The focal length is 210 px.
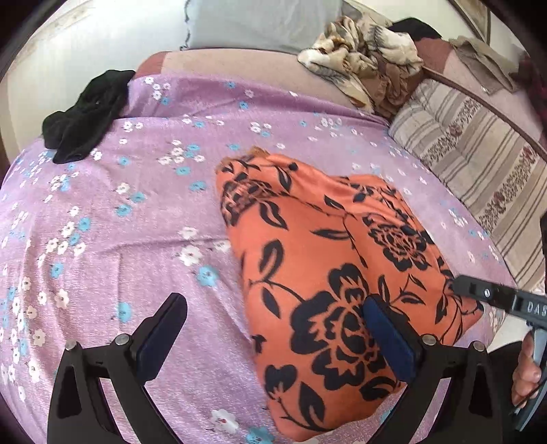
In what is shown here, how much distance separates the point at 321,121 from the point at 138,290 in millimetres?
563

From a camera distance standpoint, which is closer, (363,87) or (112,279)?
(112,279)

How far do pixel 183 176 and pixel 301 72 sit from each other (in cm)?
49.1

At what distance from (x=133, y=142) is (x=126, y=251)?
0.931ft

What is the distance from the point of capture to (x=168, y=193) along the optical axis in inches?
9.91

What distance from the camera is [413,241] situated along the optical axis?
0.618 ft

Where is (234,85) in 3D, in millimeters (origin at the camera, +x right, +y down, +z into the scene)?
(-96, -377, 424)

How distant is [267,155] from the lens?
0.232 m

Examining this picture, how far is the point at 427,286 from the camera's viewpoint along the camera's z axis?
148 mm

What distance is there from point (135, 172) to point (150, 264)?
0.610 feet

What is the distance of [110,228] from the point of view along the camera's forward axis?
197 mm

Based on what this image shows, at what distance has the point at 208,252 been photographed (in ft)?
0.667

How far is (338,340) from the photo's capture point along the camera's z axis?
0.312 feet

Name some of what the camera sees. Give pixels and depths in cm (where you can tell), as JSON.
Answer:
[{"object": "crumpled beige blanket", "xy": [362, 68], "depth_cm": 49.6}, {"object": "striped cushion", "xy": [479, 170]}, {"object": "purple flowered bedsheet", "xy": [120, 211], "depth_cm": 21.7}, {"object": "black garment", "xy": [85, 109]}, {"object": "grey pillow", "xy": [256, 24]}]

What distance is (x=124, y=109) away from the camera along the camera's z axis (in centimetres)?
37.5

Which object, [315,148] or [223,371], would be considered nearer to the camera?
[223,371]

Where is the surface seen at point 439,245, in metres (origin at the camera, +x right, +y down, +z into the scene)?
(0.274, 0.016, 0.265)

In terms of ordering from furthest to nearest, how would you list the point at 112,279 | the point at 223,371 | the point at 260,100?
the point at 260,100 → the point at 112,279 → the point at 223,371
